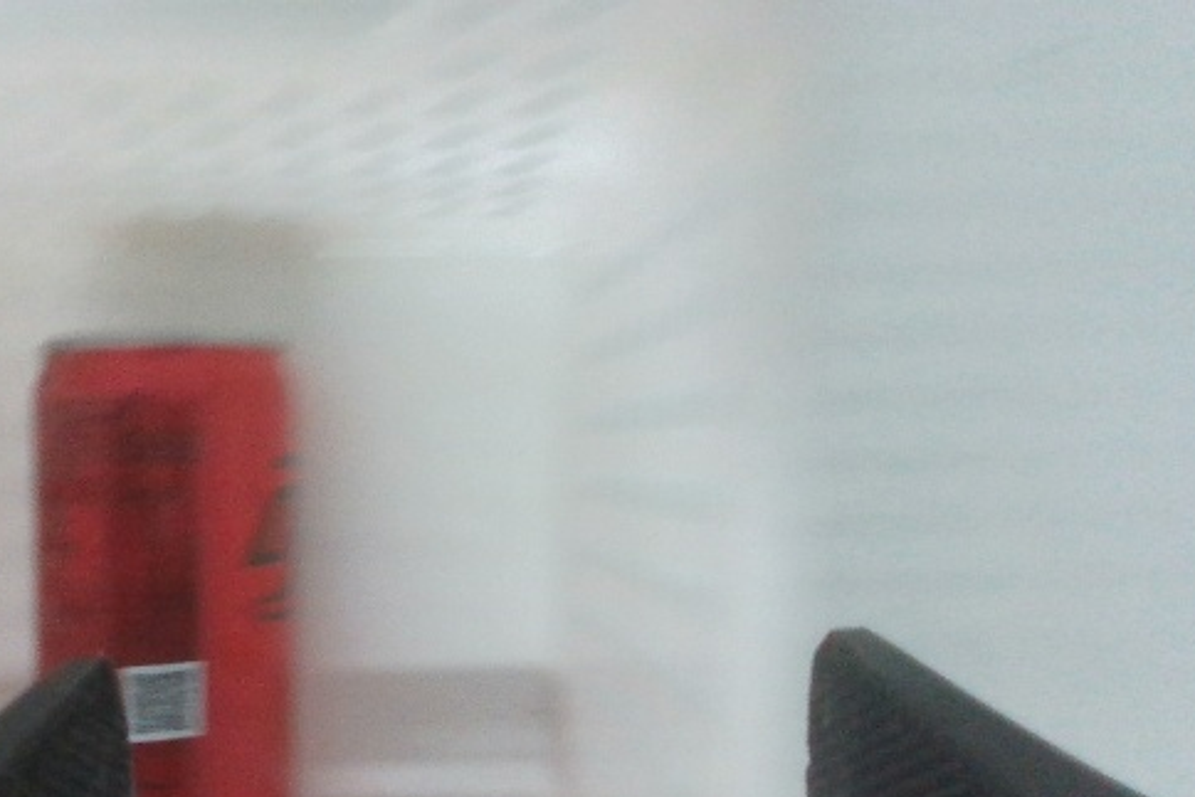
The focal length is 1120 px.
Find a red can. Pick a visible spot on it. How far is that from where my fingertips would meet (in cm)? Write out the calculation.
Where the fingertips would meet: pixel (479, 734), depth: about 11.9 cm
Red can: pixel (164, 467), depth: about 21.8 cm
Ahead = object depth - fingertip depth = 21.8 - 11.9 = 9.9 cm
Right of the fingertips: about -5.8 cm
Down from the fingertips: about -2.6 cm
Total distance = sqrt(ahead^2 + right^2 + down^2) = sqrt(9.9^2 + (-5.8)^2 + (-2.6)^2) = 11.8 cm
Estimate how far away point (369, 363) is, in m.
0.270
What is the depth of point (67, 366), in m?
0.221
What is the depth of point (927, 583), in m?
0.285
